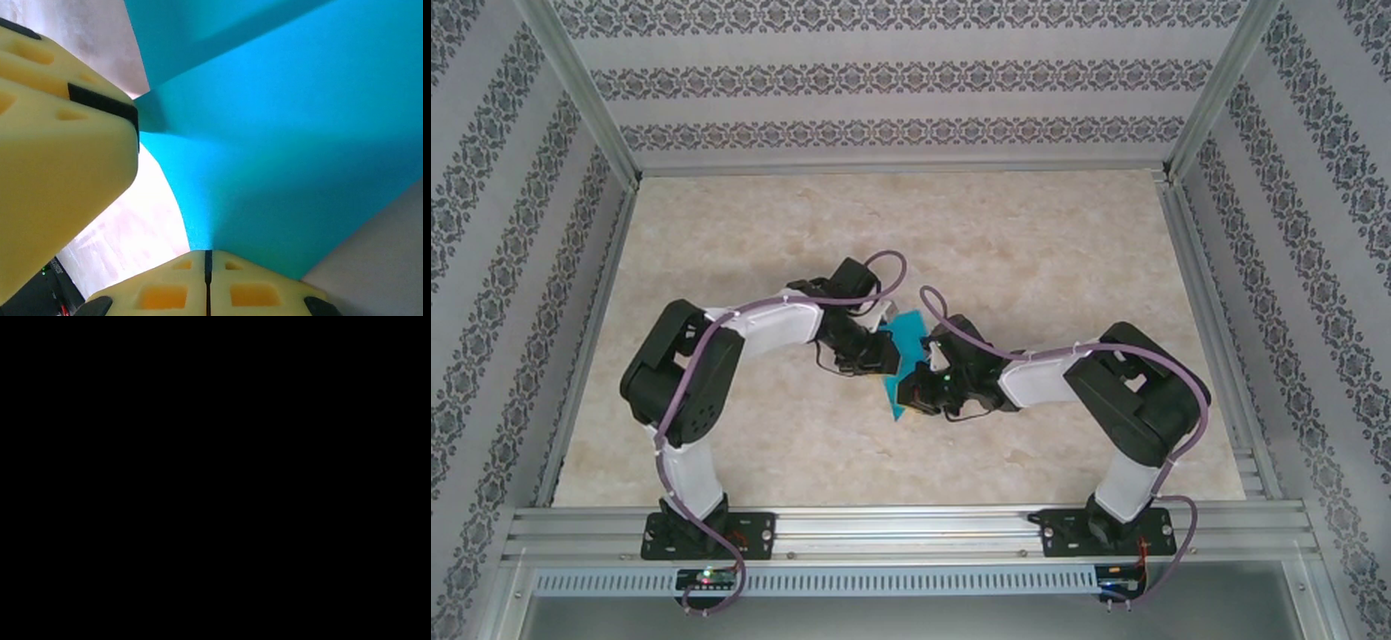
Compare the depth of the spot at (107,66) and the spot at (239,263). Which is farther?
The spot at (107,66)
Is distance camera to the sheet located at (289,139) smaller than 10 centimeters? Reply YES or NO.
YES
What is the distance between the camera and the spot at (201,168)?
8.5 centimeters
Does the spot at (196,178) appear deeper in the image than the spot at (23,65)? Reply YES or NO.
YES
